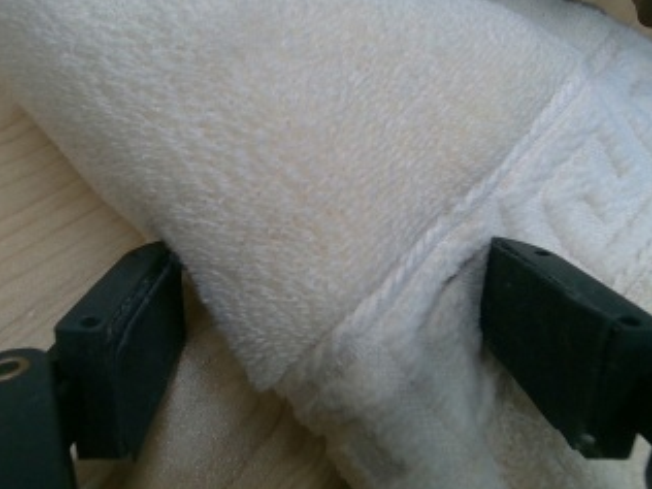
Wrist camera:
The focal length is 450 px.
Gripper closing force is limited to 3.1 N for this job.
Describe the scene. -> A white towel with a woven, patterned border lies on a pale wood-grain surface. Two black gripper fingers reach in from the left and right sides. A small dark object is partly visible at the top right corner.
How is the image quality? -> The image is a little soft and grainy, but the main shapes are clear.
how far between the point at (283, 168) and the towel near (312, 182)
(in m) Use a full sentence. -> The 3D distance between the point at (283, 168) and the towel near (312, 182) comes to 0.006 m.
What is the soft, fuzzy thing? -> A white towel
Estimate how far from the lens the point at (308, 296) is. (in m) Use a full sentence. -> The distance between the lens and the point at (308, 296) is 0.080 m.
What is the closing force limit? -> 3.1 N
